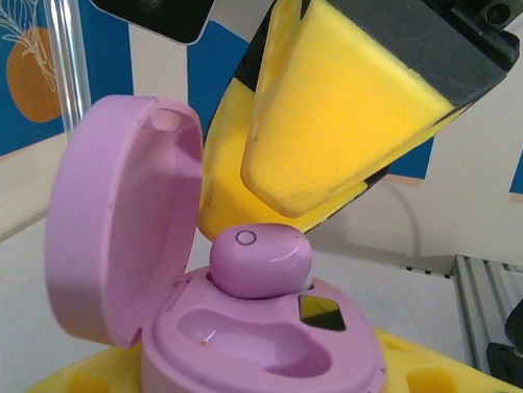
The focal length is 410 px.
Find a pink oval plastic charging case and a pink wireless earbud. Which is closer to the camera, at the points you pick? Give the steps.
Pink oval plastic charging case: pixel (212, 384), depth ≈ 5.1 cm
Pink wireless earbud: pixel (256, 260), depth ≈ 7.3 cm
Depths: 5.1 < 7.3
Closer: pink oval plastic charging case
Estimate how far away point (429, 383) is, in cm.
6.8
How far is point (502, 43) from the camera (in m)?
0.115
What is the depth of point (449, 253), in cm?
69.3
